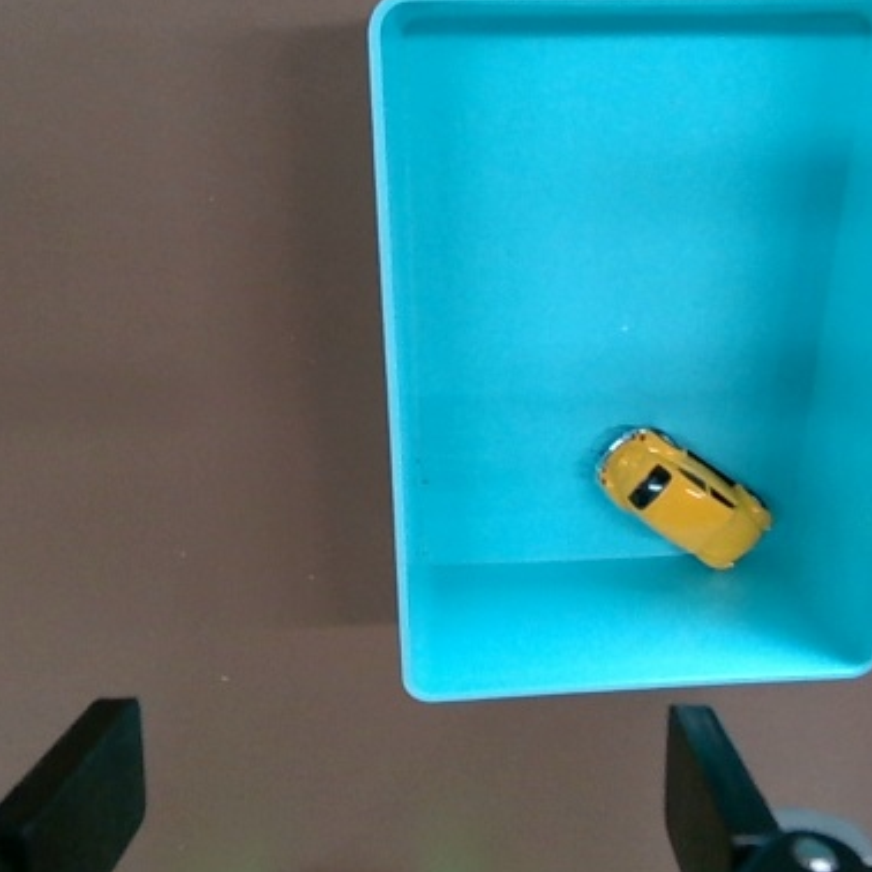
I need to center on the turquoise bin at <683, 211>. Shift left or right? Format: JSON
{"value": "right"}
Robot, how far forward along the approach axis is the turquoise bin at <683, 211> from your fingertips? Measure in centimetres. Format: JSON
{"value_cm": 30}
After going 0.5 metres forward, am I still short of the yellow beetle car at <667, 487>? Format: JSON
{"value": false}
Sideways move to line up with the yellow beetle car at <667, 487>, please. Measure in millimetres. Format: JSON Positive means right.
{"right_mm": 117}
